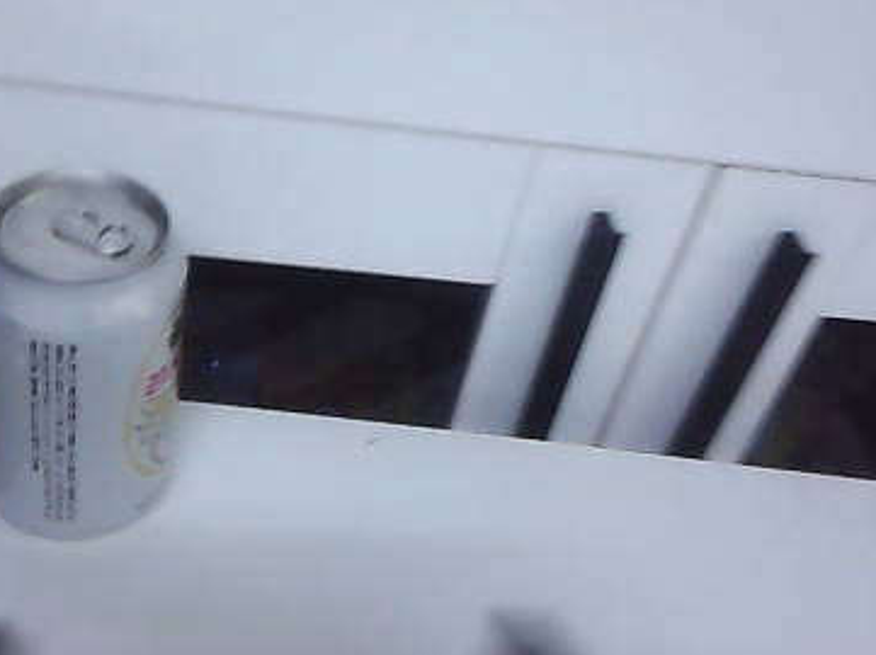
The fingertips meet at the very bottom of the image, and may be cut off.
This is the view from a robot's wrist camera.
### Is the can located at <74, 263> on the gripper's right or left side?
Left

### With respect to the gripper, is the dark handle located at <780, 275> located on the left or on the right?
Right

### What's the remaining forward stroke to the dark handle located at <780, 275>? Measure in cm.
About 29.8 centimetres

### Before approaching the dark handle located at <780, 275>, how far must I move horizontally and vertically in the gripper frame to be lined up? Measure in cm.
17.0 centimetres right, 14.9 centimetres down

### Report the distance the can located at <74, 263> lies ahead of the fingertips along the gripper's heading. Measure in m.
About 0.197 metres

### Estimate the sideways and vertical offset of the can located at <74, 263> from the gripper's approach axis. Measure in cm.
7.2 centimetres left, 8.3 centimetres down

